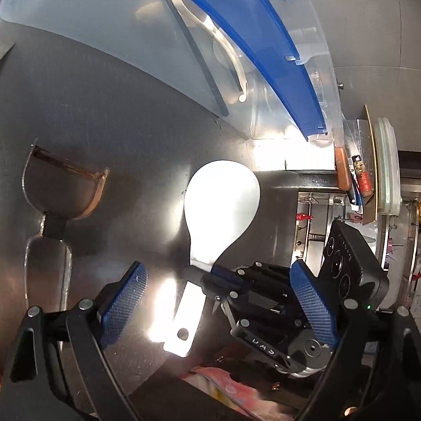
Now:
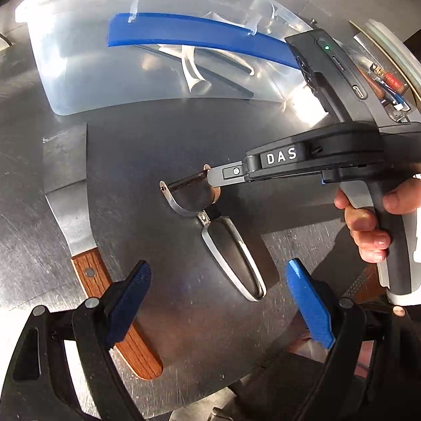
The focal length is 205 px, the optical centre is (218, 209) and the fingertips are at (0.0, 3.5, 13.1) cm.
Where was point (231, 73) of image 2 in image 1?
[222, 79]
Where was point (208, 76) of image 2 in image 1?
[197, 67]
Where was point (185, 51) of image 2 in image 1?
[202, 25]
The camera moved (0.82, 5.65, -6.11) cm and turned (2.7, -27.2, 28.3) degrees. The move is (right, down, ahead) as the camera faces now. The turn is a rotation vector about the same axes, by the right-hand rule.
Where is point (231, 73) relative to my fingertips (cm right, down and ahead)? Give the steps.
In image 1: (222, 79)
Lens distortion: too large to triangulate
Estimated depth ≈ 22.7 cm
Right of the camera ≈ 1.7 cm
Down from the camera ≈ -17.8 cm
Offset = (right, down, depth) − fingertips = (1.7, -17.8, 22.7) − (0.0, 3.5, 13.1) = (1.7, -21.3, 9.6) cm
Between the fingers? no
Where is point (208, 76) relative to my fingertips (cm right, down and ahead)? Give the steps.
In image 1: (197, 67)
Lens distortion: too large to triangulate
Estimated depth ≈ 22.4 cm
Right of the camera ≈ -1.4 cm
Down from the camera ≈ -17.0 cm
Offset = (right, down, depth) − fingertips = (-1.4, -17.0, 22.4) − (0.0, 3.5, 13.1) = (-1.4, -20.5, 9.3) cm
Between the fingers? no
